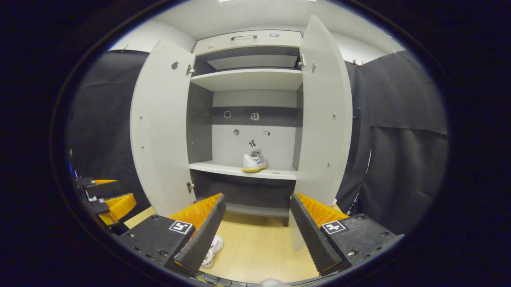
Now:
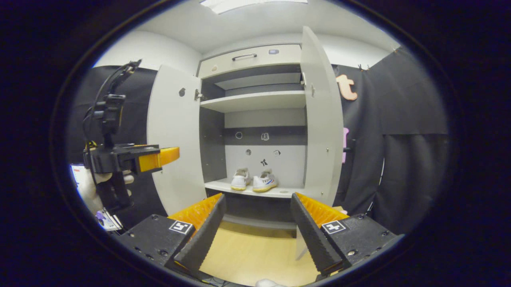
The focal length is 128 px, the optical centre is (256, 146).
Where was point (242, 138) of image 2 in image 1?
[230, 117]
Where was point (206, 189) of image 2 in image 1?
[190, 171]
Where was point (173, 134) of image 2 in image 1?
[160, 107]
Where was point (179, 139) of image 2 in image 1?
[166, 113]
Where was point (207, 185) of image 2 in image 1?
[192, 166]
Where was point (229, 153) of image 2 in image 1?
[216, 133]
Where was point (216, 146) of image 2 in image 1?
[202, 125]
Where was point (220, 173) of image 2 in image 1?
[206, 155]
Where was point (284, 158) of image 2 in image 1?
[274, 139]
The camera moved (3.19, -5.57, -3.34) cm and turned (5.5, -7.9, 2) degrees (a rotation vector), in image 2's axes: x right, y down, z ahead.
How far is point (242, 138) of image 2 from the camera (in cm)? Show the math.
Match in image 1: (230, 117)
Lens distortion: too large to triangulate
Depth: about 78.2 cm
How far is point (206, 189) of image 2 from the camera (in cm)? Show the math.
Match in image 1: (190, 171)
Lens distortion: too large to triangulate
Depth: about 57.4 cm
